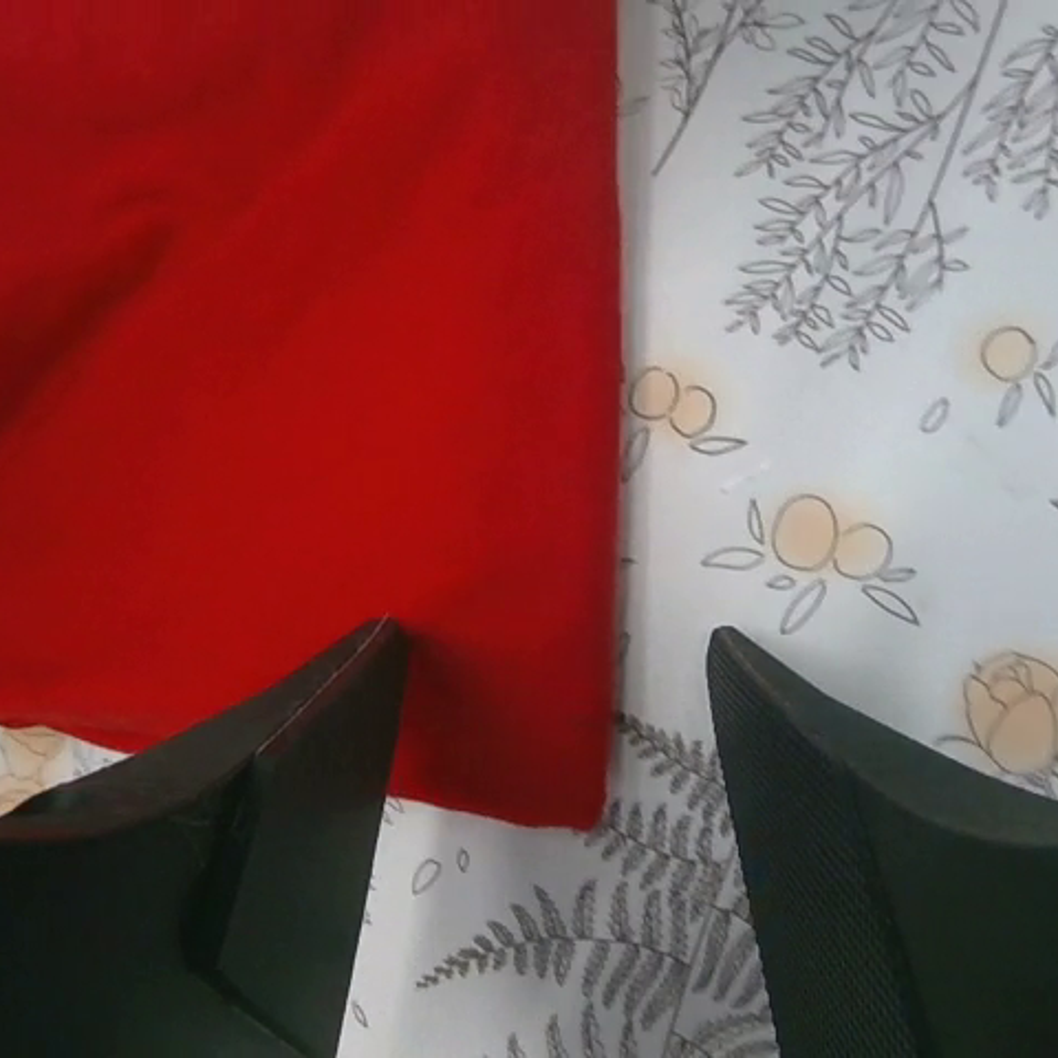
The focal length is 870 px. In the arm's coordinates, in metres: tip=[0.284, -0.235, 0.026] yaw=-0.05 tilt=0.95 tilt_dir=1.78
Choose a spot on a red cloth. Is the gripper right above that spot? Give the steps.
Red cloth: pixel (245, 285)
Where the gripper would land: (559, 639)
Error right in the picture: about -0.067 m
Error up in the picture: about 0.069 m
Picture right, in the arm's axes = (cos(yaw), sin(yaw)) = (cos(-0.05), sin(-0.05)) = (0.999, -0.050)
Picture up, in the arm's axes = (-sin(yaw), cos(yaw)) = (0.050, 0.999)
Move = error right * picture right + error up * picture up = -0.067 * (0.999, -0.050) + 0.069 * (0.050, 0.999) = (-0.063, 0.072) m
Goal = tip + move = (0.284, -0.235) + (-0.063, 0.072) = (0.221, -0.163) m
Distance to move = sqrt((-0.063)^2 + 0.072^2) = 0.096 m
Lined up (within 0.02 m)? 0.096 >= 0.02, so no
